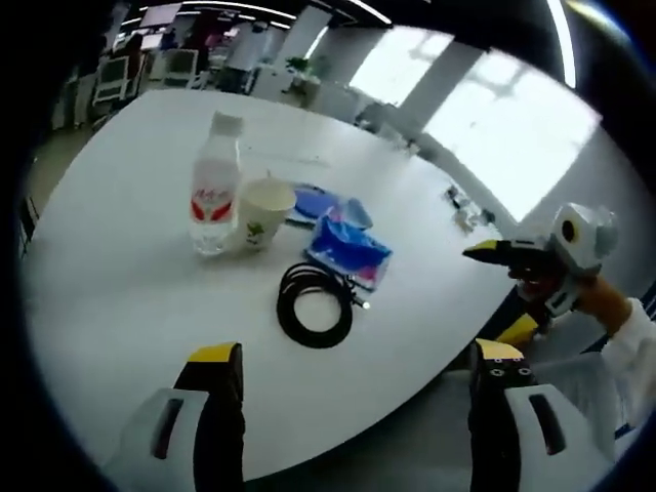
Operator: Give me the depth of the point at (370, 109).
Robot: Close to 2.371 metres.
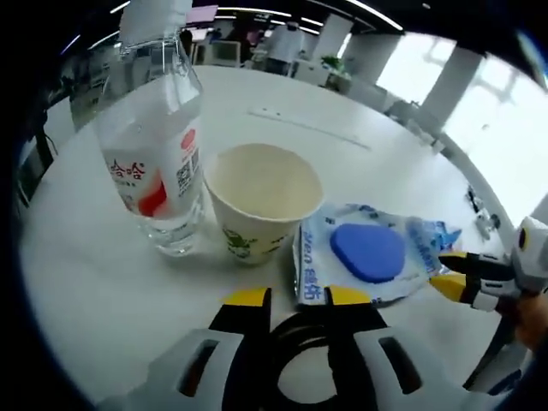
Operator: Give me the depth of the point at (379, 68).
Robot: Close to 2.879 metres.
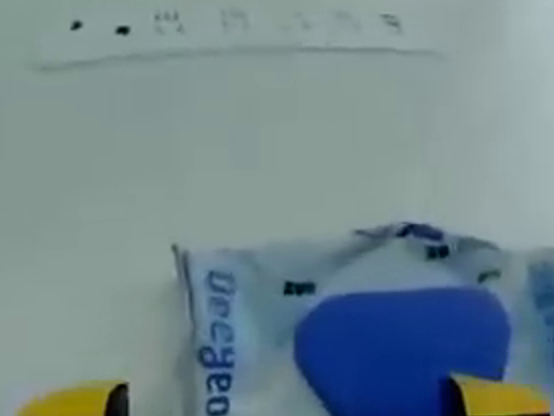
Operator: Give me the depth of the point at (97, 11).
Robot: Close to 0.253 metres.
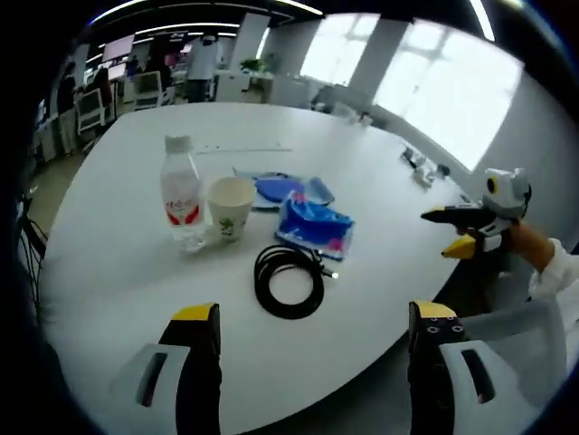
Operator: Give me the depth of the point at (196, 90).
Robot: Close to 1.785 metres.
